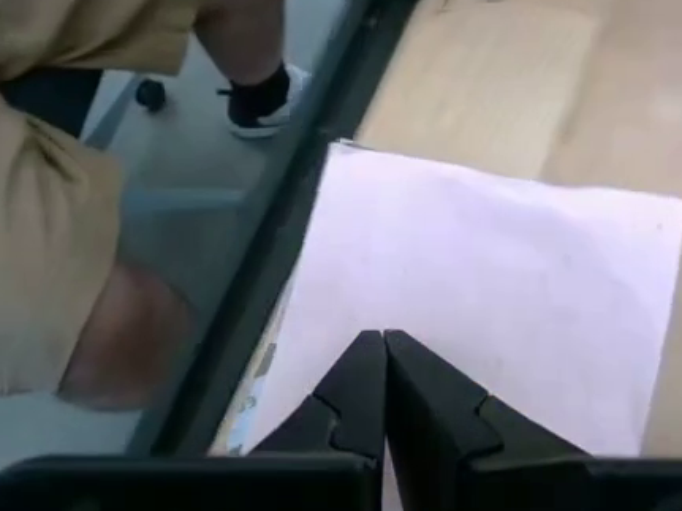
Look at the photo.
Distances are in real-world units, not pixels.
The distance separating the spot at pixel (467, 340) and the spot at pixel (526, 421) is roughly 0.046 meters.
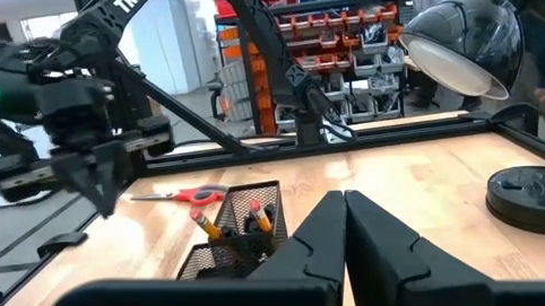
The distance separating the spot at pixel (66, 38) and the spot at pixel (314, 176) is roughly 0.399 meters.
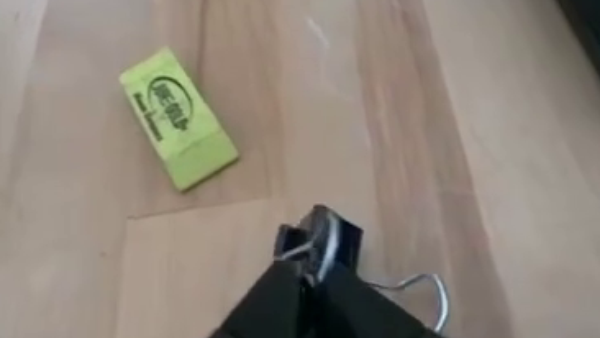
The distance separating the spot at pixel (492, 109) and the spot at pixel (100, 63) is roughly 0.129 meters.
